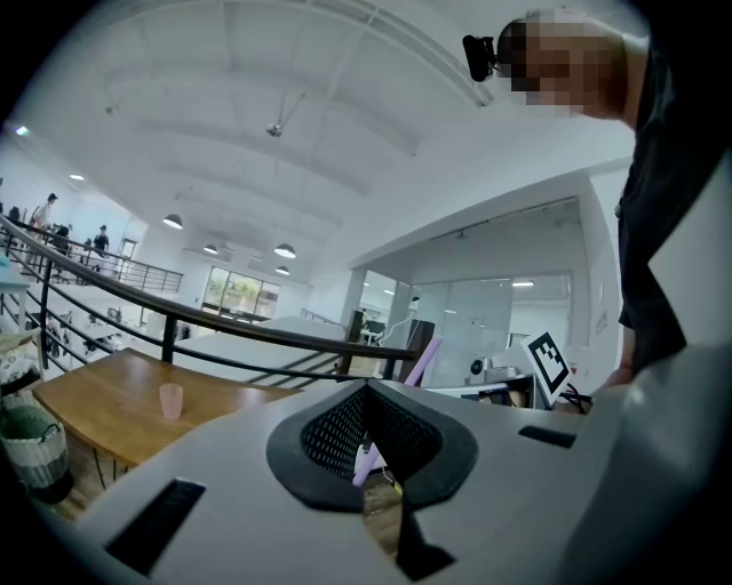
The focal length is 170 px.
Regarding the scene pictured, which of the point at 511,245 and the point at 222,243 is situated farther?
the point at 222,243

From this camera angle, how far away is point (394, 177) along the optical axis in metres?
2.436

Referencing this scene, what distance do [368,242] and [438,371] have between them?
9.267 ft

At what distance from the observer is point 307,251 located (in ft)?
19.923

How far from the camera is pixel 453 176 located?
132.1 centimetres

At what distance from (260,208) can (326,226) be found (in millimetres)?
2053

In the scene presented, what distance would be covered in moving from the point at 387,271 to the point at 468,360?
2758mm

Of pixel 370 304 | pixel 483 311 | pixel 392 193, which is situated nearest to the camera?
pixel 392 193

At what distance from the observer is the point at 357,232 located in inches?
129.62

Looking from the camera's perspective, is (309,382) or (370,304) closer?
(309,382)

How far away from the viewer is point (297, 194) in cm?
374.8

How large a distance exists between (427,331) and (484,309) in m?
2.056

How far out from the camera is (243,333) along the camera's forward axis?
809 mm

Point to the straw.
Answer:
[365,464]

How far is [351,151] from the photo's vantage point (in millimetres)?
2412

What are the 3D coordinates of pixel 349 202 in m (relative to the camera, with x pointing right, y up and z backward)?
(-0.351, 2.118, -3.757)

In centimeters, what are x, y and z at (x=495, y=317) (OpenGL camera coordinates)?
(220.7, -39.9, -249.3)

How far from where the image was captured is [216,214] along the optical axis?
4490 millimetres
